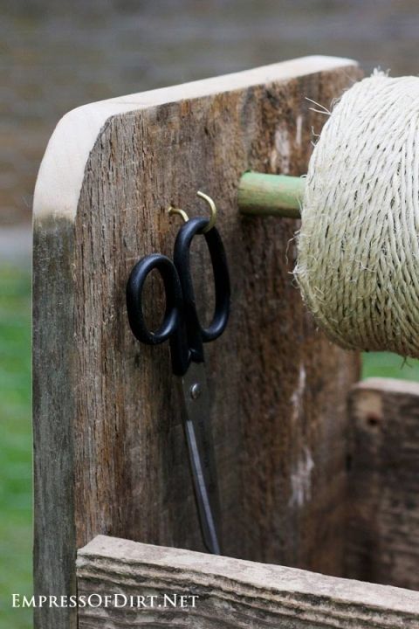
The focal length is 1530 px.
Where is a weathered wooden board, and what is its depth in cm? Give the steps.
Position in the image: (134, 381)
Edges: (178, 542), (191, 84)
Apparent size = sqrt((191 - 178)^2 + (542 - 84)^2) = 458 px
Actual size: about 25.0 cm
Distance = focal length * actual size / apparent size = 1530 * 25.0 / 458 = 83.5 cm
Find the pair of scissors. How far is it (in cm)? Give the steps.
Position in the image: (189, 352)
Edges: (202, 195), (210, 551)
Apparent size = sqrt((210 - 202)^2 + (551 - 195)^2) = 356 px
Actual size: about 19.3 cm
Distance = focal length * actual size / apparent size = 1530 * 19.3 / 356 = 82.9 cm
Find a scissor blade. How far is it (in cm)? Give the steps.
Position in the image: (201, 452)
Edges: (192, 362), (213, 553)
Apparent size = sqrt((213 - 192)^2 + (553 - 362)^2) = 192 px
Actual size: about 10.6 cm
Distance = focal length * actual size / apparent size = 1530 * 10.6 / 192 = 84.5 cm
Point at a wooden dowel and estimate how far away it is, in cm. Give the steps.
Position in the image: (270, 195)
Edges: (238, 192), (301, 196)
Apparent size = sqrt((301 - 238)^2 + (196 - 192)^2) = 63 px
Actual size: about 3.6 cm
Distance = focal length * actual size / apparent size = 1530 * 3.6 / 63 = 87.4 cm
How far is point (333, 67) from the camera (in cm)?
99.1
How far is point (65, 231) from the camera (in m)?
0.741
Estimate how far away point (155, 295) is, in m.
0.811
